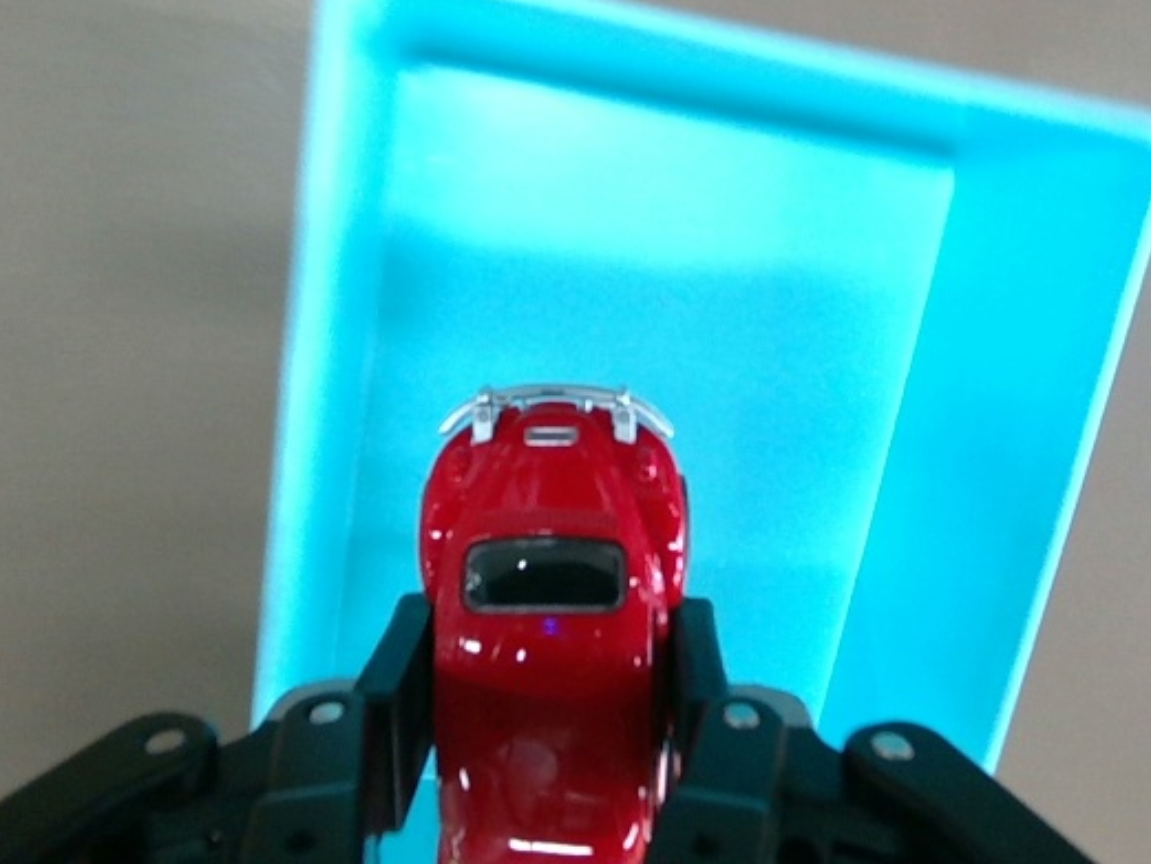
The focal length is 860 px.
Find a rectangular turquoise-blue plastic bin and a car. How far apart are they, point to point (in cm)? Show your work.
Rectangular turquoise-blue plastic bin: pixel (856, 261), depth ≈ 34.4 cm
Car: pixel (555, 522), depth ≈ 13.9 cm
Difference in the image plane ≈ 12.2 cm
Depth difference = 34.4 − 13.9 = 20.5 cm
Distance = √(difference in the image plane² + depth difference²) = √(12.2² + 20.5²) = 23.9 cm
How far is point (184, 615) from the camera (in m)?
0.33
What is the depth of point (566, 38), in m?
0.24
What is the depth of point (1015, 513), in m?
0.28
